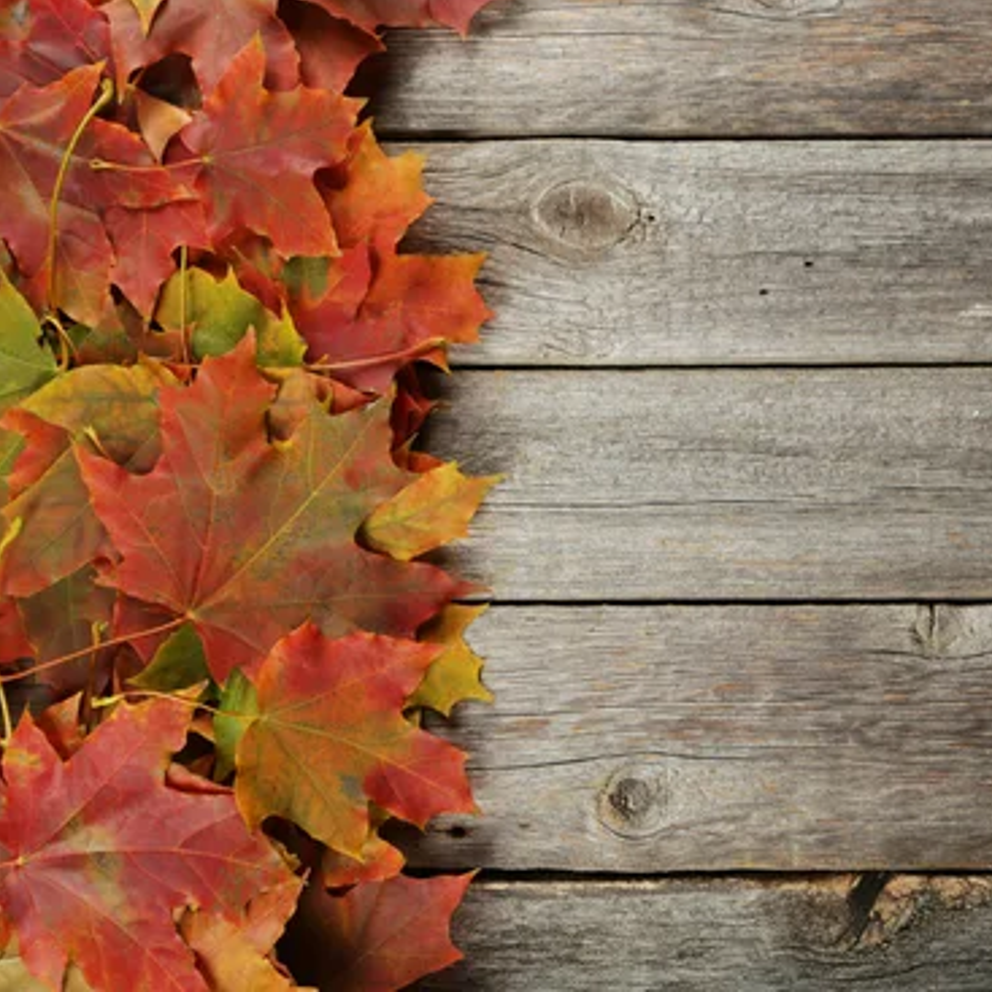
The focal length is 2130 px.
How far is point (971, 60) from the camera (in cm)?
85.4
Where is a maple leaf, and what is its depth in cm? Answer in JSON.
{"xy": [260, 520], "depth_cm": 77.4}
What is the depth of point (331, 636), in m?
0.783
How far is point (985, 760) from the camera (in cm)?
85.6
